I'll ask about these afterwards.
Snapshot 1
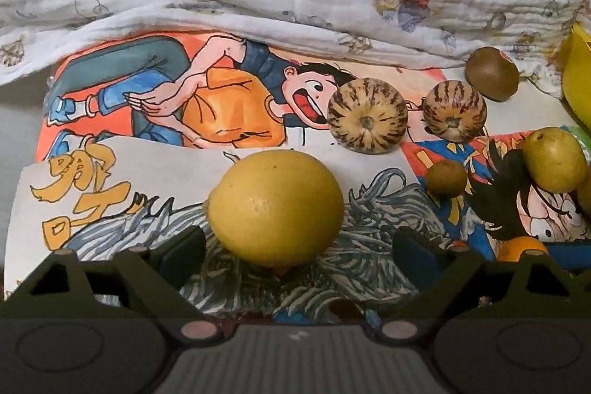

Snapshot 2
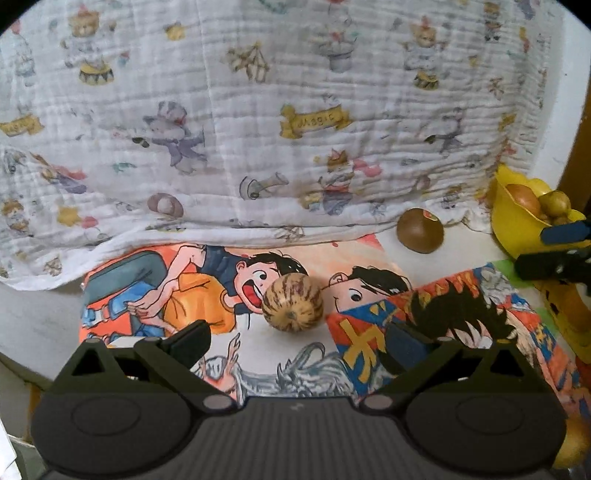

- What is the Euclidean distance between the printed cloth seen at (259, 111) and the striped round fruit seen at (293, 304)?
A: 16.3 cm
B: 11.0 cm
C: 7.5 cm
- A
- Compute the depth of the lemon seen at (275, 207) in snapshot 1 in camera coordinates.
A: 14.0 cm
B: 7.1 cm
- A
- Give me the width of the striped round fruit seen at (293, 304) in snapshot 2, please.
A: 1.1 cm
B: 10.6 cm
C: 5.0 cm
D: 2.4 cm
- C
